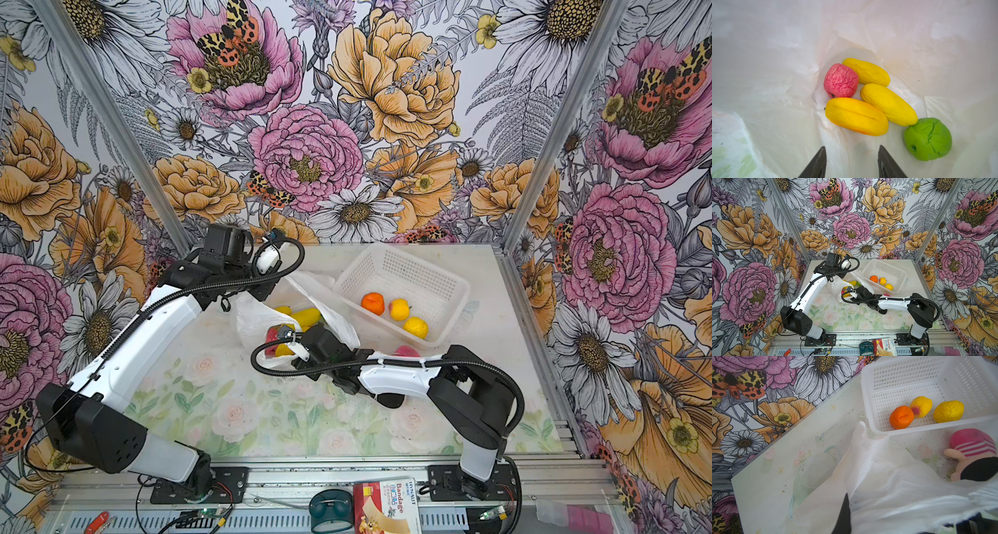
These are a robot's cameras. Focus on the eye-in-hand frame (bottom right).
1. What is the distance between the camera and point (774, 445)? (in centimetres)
~44.8 centimeters.
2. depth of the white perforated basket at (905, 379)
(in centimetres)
~40.5 centimeters.
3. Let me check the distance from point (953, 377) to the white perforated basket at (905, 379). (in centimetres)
~17.3 centimeters.
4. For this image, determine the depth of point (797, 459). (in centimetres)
~40.8 centimeters.
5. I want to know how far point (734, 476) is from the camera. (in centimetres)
~43.3 centimeters.
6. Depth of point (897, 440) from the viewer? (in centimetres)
~36.7 centimeters.
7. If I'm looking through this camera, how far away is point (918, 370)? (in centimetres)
~38.4 centimeters.
